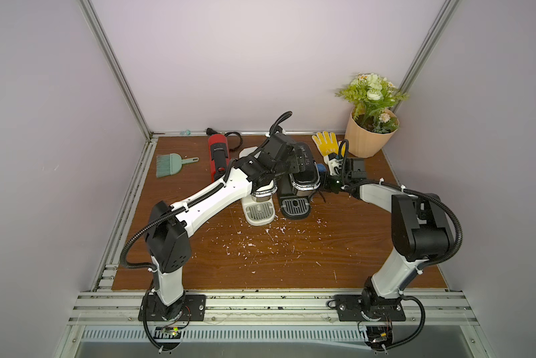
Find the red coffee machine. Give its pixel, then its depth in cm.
(219, 148), 91.3 cm
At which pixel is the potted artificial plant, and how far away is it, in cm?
(373, 119), 105.4 cm
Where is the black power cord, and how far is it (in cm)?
(209, 131), 124.6 cm
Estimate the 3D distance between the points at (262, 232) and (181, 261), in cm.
45.9
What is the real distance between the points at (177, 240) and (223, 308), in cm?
46.9
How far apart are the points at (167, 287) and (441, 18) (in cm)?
117.7
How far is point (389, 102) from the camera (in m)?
0.943
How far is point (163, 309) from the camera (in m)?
0.632
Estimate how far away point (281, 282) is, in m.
0.797
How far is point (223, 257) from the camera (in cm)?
85.8
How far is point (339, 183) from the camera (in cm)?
83.9
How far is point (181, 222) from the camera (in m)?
0.460
